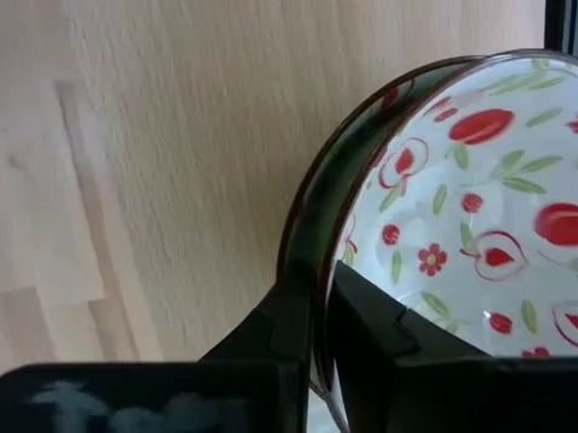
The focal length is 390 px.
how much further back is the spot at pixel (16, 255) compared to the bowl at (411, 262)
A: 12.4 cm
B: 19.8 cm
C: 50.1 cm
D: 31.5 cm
A
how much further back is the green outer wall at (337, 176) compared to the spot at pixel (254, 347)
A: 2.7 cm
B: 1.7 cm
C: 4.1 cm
C
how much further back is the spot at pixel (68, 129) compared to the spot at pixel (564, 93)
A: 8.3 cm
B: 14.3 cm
B
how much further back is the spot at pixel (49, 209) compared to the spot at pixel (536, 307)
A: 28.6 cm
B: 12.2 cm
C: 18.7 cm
B
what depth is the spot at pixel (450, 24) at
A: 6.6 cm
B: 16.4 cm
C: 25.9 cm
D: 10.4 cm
B
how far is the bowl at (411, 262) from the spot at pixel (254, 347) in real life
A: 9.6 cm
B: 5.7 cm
A
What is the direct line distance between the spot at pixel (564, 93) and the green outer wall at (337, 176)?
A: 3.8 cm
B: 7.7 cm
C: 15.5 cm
B
